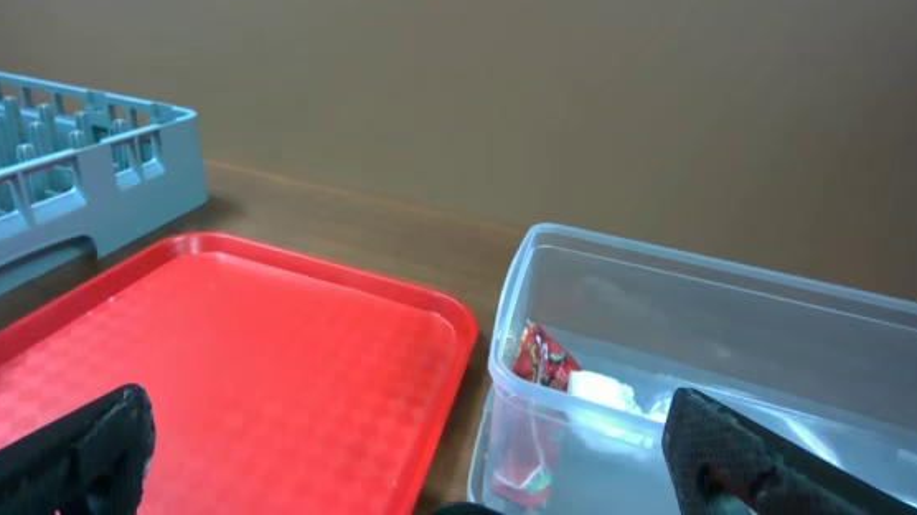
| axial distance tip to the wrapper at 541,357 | 23 cm |
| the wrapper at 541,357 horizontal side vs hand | Right |
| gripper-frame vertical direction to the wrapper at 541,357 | Down |
